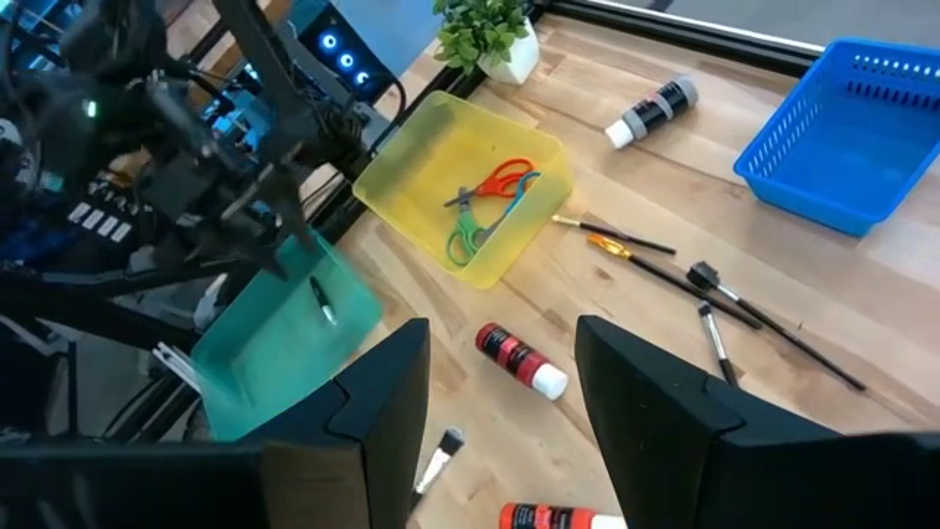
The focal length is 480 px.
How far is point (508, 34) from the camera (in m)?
0.58
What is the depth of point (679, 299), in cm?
43.8
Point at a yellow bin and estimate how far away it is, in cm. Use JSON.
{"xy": [456, 140], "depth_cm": 69.7}
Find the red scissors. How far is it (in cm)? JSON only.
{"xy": [501, 181], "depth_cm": 61.0}
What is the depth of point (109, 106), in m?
0.36
